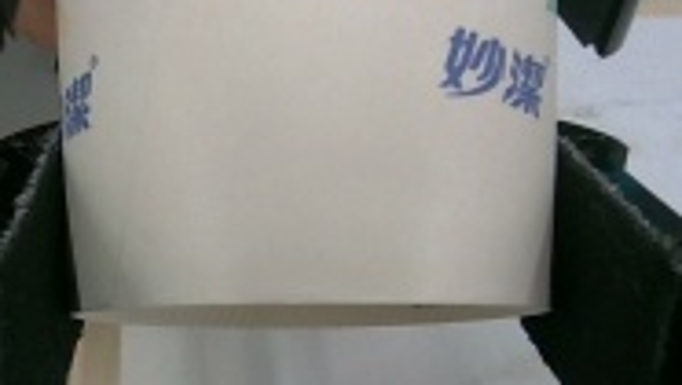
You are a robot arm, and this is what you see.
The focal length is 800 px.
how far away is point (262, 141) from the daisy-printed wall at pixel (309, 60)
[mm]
9 mm.
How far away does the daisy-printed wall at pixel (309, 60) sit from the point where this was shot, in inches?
3.1 in.
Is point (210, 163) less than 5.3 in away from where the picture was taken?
Yes.
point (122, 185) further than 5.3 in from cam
No.
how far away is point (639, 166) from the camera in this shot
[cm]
39.6 cm.
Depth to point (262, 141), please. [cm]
7.8 cm.
